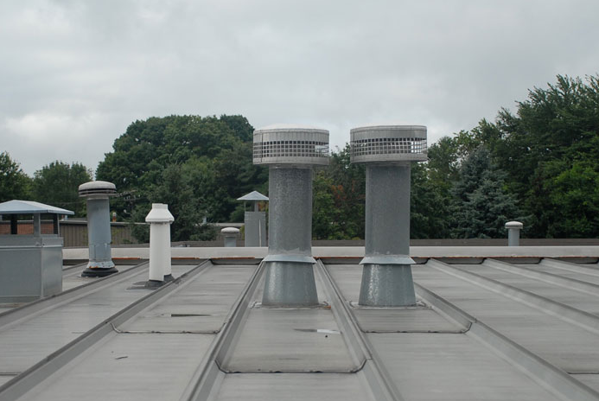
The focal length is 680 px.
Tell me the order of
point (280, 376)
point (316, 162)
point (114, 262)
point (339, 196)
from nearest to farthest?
point (280, 376), point (316, 162), point (114, 262), point (339, 196)

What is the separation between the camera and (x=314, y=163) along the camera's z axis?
29.9 feet

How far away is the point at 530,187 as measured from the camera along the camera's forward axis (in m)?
45.5

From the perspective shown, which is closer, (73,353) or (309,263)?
(73,353)

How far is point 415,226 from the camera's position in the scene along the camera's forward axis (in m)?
39.8

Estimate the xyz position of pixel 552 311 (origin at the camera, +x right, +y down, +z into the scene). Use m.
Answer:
(3.31, 1.45, 8.94)

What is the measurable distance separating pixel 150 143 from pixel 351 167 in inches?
1674

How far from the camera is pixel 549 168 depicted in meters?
43.3

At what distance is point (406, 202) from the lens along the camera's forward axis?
937 cm

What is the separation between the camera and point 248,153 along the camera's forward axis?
59.0 meters

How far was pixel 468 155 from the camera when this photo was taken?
40931 mm

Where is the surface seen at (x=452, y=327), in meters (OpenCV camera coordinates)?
(1.75, 1.46, 7.78)

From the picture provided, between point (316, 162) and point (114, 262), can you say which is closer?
point (316, 162)

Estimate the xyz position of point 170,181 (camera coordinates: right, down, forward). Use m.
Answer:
(-6.68, -1.01, 34.86)

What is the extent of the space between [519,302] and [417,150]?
9.23 feet

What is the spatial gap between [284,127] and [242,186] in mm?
51127

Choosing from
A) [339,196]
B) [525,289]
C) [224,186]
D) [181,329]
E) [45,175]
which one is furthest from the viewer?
[45,175]

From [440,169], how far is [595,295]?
52.3m

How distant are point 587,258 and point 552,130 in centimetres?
3312

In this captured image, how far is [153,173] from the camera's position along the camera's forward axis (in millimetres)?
70546

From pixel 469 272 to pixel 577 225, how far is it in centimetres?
2899

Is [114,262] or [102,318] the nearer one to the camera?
[102,318]

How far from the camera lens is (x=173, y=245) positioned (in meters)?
23.2
